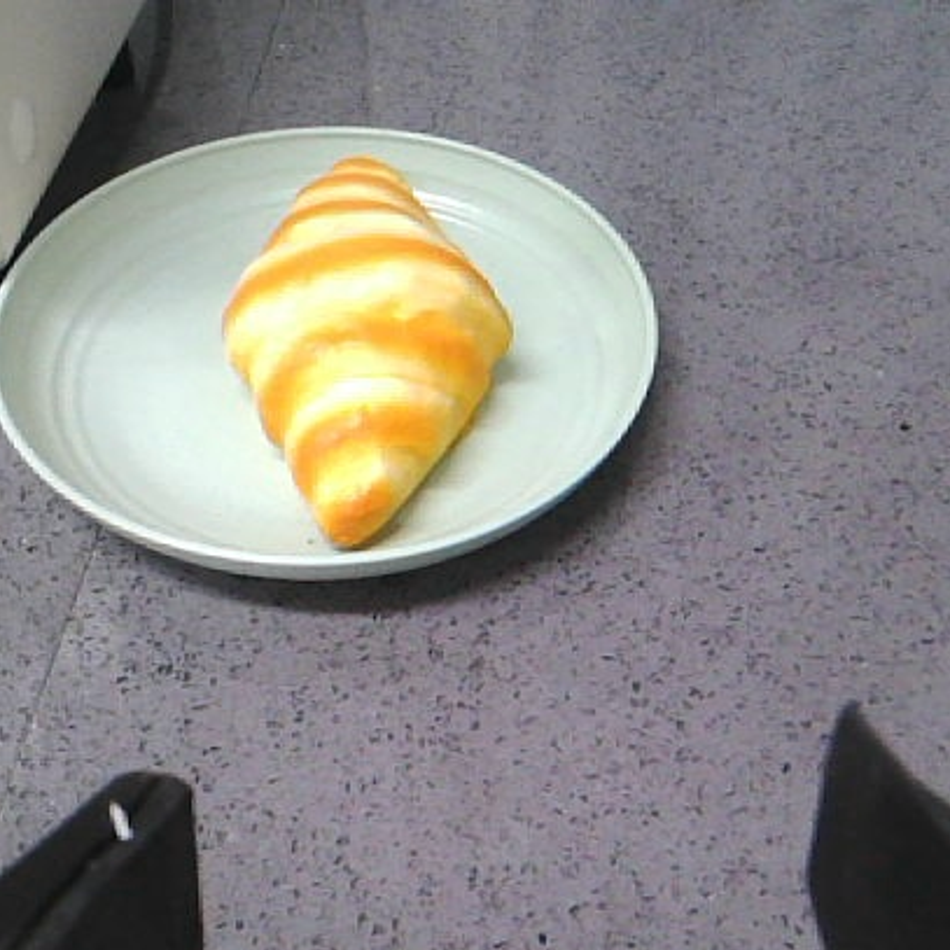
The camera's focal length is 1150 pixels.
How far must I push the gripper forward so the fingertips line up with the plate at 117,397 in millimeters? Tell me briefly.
Around 242mm forward.
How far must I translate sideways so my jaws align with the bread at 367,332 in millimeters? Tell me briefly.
It comes to 34mm to the left.
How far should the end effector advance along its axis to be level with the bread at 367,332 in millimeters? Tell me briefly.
Approximately 214mm.
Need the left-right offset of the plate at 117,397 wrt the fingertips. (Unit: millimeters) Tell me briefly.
About 113mm to the left, I think.
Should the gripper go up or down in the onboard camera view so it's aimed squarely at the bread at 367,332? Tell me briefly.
Needs to go up.
